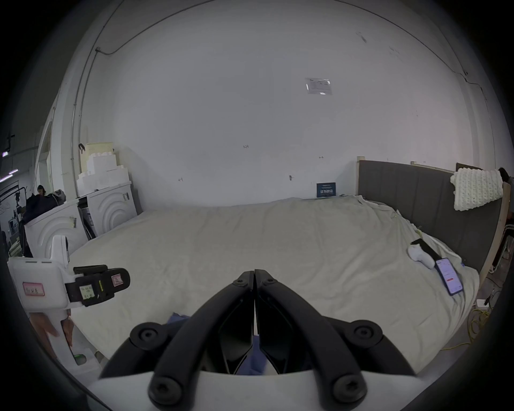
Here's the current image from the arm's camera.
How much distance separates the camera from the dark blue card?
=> Roughly 1.211 meters.
